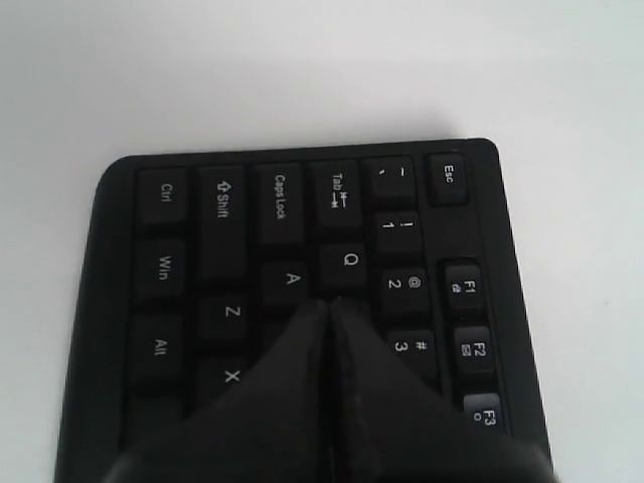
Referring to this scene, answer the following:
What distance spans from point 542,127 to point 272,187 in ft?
0.372

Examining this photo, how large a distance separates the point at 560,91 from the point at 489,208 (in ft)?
0.244

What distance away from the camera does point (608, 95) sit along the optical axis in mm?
205

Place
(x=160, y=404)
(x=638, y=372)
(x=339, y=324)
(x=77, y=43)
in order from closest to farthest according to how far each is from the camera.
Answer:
1. (x=339, y=324)
2. (x=160, y=404)
3. (x=638, y=372)
4. (x=77, y=43)

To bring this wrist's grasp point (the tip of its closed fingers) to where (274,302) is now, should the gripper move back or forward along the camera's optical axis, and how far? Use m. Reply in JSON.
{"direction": "forward", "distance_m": 0.033}

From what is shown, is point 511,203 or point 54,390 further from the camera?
point 511,203

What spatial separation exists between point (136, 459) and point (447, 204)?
132 mm

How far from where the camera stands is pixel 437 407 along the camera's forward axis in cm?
6.9

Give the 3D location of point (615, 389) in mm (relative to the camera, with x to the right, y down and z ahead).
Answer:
(100, 58, 171)

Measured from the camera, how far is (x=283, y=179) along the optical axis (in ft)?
0.541

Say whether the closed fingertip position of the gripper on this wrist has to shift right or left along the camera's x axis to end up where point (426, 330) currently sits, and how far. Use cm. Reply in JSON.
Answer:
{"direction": "right", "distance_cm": 3.1}

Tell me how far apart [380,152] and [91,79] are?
0.379ft

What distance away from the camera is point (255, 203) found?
16.3cm

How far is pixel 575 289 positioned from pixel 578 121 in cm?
6.9

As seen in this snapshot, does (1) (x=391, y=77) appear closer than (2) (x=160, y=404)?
No

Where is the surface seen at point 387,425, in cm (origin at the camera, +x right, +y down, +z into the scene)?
(0.8, 2.6, 6.3)

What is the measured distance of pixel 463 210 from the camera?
0.166 meters

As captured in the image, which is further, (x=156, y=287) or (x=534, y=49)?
(x=534, y=49)

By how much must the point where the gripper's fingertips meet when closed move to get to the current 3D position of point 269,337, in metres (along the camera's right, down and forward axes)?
(-0.017, 0.002, 0.030)

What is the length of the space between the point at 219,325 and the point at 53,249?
2.74 inches

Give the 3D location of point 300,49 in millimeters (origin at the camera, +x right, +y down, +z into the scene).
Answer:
(-9, -70, 203)

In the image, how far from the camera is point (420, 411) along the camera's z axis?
6.8 cm

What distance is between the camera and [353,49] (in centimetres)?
20.4

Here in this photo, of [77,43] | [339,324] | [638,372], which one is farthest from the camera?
[77,43]

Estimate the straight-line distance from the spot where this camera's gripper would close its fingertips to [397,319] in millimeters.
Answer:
40

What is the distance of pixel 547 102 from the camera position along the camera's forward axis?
0.203 meters

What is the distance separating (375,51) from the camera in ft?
0.671
